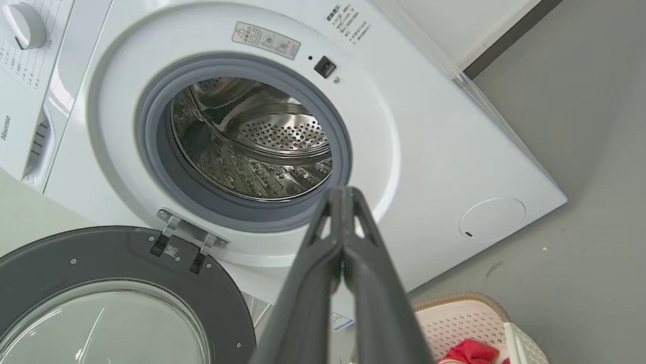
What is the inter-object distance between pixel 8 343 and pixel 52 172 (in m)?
0.267

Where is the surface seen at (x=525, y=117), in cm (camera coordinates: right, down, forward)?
(47.5, -15.2, 74.1)

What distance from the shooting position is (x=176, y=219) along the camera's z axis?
622 millimetres

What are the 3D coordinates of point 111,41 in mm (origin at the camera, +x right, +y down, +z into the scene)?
(-269, -178, 417)

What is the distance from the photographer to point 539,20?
86.2 centimetres

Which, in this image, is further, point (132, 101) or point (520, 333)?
point (132, 101)

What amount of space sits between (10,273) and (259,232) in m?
0.367

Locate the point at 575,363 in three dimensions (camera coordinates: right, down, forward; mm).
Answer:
(356, 256, 433)

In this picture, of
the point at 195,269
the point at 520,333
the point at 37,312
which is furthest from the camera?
the point at 195,269

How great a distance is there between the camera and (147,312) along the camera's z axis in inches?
20.97

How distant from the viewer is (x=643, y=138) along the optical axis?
504 millimetres

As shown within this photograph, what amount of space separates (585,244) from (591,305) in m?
0.098

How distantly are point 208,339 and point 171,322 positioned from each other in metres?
0.068

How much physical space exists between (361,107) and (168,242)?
0.419m

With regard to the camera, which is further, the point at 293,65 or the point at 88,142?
the point at 88,142

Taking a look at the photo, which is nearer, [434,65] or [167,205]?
[434,65]

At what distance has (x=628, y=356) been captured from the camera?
15.30 inches

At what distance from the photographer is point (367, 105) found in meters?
0.459

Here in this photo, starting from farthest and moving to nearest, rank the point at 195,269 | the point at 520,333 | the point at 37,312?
1. the point at 195,269
2. the point at 37,312
3. the point at 520,333

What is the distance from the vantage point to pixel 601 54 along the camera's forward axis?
25.65 inches

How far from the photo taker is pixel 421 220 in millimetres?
569

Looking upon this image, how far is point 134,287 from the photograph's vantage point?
0.534 m

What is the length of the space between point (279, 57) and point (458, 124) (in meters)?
0.261
